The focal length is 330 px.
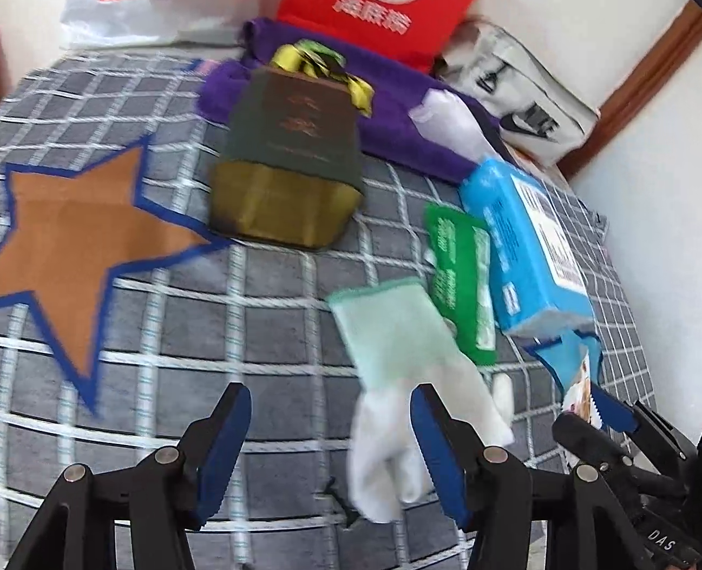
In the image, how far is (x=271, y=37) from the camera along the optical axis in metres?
0.308

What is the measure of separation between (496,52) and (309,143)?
42.9 centimetres

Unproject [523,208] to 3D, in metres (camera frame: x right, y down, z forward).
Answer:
(0.147, -0.067, 0.252)

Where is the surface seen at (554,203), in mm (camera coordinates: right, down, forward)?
(337, -138, 465)

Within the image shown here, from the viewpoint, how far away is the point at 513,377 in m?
0.228

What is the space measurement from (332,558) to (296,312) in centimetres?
13.5

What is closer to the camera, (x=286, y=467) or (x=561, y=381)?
(x=286, y=467)

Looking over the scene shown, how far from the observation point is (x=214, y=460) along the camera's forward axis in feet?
0.233

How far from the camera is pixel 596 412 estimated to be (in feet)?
0.561

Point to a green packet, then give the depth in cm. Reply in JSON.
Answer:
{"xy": [461, 276], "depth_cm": 23.0}

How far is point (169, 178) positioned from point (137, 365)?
126 millimetres

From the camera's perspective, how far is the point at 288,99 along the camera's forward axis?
0.182 metres

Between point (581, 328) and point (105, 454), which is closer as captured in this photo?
point (105, 454)

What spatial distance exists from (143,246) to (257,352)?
0.091 meters

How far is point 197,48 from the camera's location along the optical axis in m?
0.285

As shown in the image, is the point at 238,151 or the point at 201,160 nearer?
the point at 238,151

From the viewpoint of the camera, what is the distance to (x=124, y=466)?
0.108m

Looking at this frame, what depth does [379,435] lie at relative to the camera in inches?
5.54
